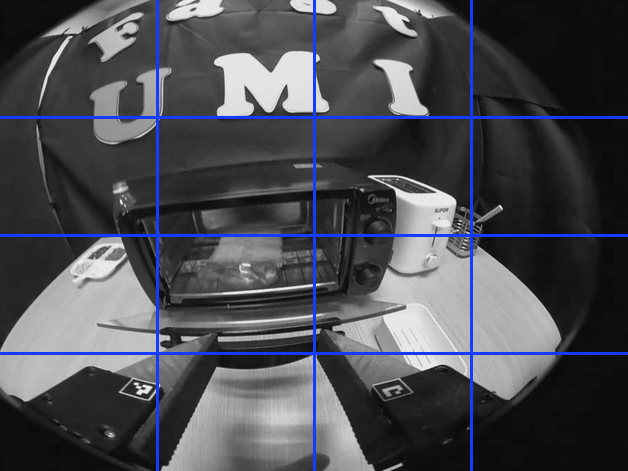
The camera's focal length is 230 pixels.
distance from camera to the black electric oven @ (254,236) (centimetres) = 32.7
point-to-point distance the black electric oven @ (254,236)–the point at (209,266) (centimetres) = 8.4
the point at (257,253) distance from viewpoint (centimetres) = 29.3
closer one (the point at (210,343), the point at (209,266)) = point at (210,343)
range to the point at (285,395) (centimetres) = 17.8
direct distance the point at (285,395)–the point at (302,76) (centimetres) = 81.3
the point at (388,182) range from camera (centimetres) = 43.5
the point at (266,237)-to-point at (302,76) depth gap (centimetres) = 19.4
